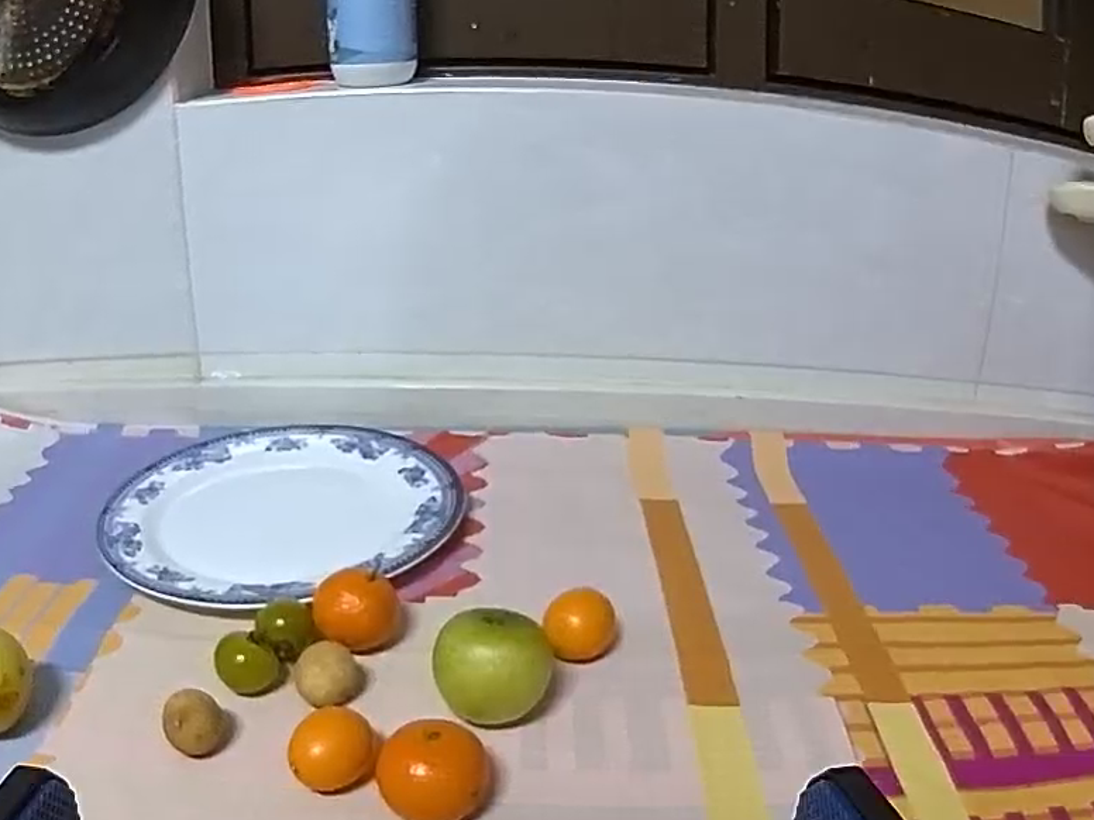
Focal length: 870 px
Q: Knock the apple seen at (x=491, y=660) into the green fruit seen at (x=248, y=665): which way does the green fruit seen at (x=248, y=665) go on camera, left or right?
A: left
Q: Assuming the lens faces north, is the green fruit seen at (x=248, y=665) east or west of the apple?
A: west
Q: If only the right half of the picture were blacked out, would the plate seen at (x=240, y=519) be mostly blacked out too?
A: no
